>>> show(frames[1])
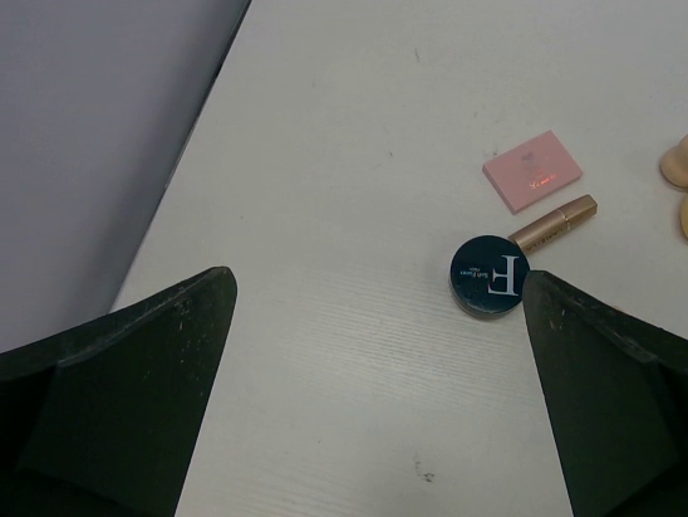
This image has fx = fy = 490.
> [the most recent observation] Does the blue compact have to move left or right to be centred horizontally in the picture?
Left
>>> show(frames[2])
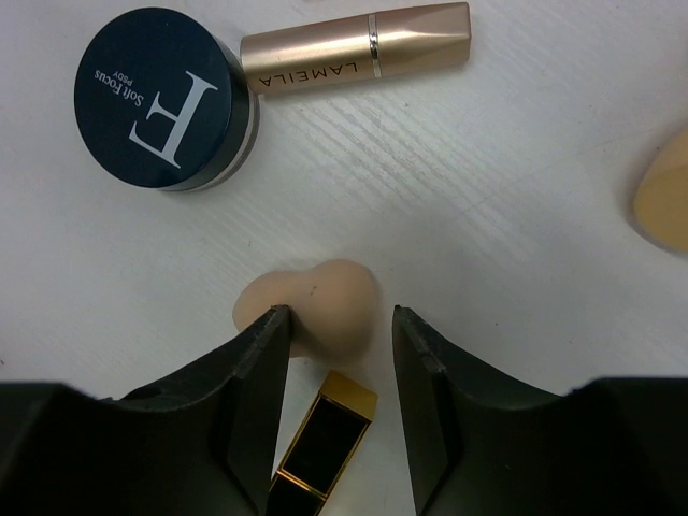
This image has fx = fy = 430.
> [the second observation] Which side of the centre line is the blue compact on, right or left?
Left
